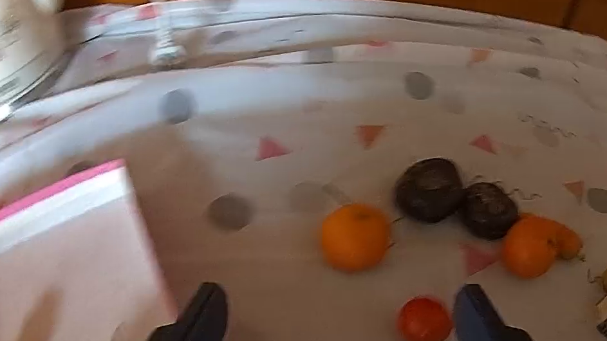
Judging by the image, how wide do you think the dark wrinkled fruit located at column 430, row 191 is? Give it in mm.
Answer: To fit around the dark wrinkled fruit located at column 430, row 191, the fingers should spread 47mm.
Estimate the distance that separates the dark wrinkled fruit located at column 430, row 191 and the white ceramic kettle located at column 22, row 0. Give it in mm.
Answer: Measured in 3D, the distance from the dark wrinkled fruit located at column 430, row 191 to the white ceramic kettle located at column 22, row 0 is 419mm.
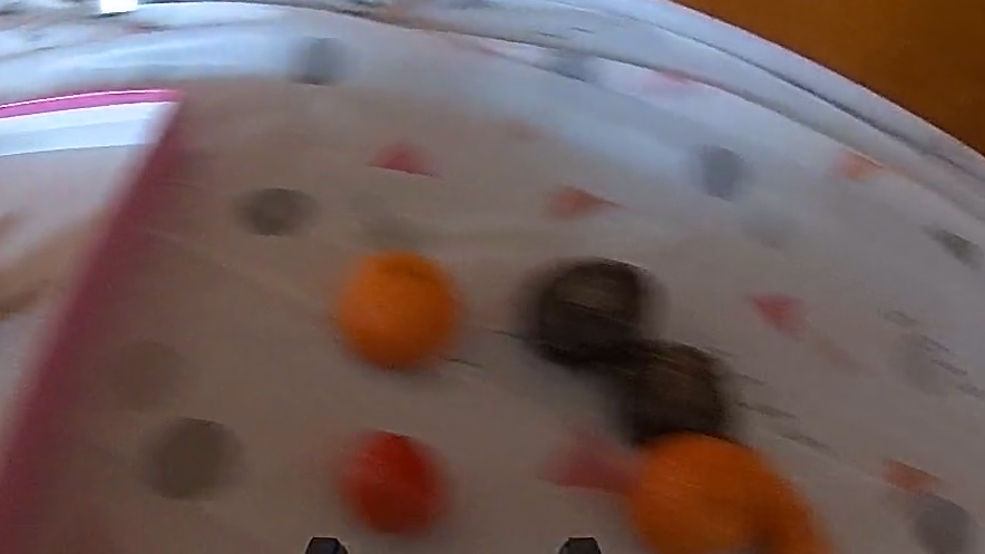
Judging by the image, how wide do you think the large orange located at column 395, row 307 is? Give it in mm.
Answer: To fit around the large orange located at column 395, row 307, the fingers should spread 41mm.
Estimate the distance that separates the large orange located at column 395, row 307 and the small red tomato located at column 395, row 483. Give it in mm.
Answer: Measured in 3D, the distance from the large orange located at column 395, row 307 to the small red tomato located at column 395, row 483 is 61mm.
